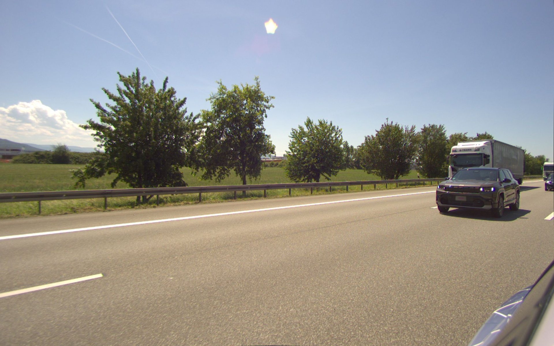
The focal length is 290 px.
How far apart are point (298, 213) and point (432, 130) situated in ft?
133

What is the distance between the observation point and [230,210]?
10294mm

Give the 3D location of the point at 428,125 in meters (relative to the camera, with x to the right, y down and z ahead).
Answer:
(22.32, -6.13, 41.30)

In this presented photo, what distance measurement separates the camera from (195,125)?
16398 millimetres

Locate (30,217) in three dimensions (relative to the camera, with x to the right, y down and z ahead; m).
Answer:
(-7.48, 1.43, 8.82)

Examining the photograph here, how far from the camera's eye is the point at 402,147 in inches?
1342

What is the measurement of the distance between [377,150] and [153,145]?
969 inches

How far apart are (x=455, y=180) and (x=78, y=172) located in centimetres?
1684

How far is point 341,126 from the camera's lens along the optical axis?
93.0 feet

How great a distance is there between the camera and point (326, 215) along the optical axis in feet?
30.5

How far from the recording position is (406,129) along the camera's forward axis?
3655cm

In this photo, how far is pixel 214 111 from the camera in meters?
20.1

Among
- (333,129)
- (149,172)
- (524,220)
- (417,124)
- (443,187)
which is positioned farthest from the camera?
(417,124)

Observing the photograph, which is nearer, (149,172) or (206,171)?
(149,172)

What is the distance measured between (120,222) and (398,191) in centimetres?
1746

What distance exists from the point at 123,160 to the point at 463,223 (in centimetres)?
1440

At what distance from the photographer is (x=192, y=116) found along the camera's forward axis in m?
15.9

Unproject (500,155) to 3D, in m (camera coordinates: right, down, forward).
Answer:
(19.27, -1.13, 24.28)

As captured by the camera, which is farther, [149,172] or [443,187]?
[149,172]

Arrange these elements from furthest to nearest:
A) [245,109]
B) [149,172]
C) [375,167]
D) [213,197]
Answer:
1. [375,167]
2. [245,109]
3. [213,197]
4. [149,172]

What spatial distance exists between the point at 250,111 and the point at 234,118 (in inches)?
44.9

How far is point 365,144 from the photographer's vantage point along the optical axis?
36786 millimetres

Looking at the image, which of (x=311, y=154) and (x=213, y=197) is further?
(x=311, y=154)
